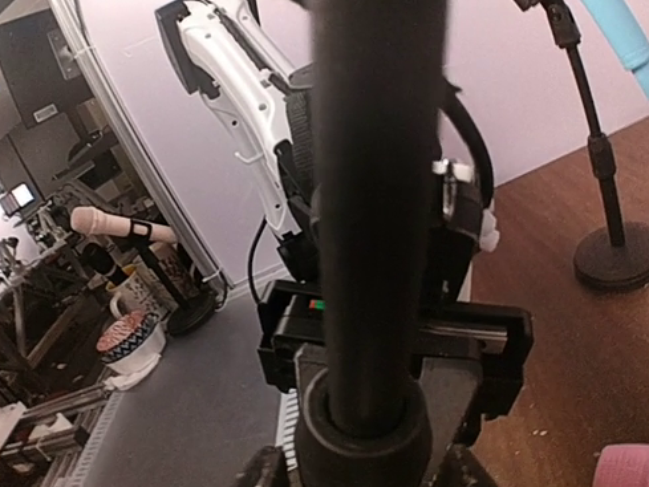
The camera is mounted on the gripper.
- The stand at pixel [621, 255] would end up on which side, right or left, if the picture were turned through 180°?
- Left
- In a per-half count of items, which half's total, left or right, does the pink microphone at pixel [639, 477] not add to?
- Left
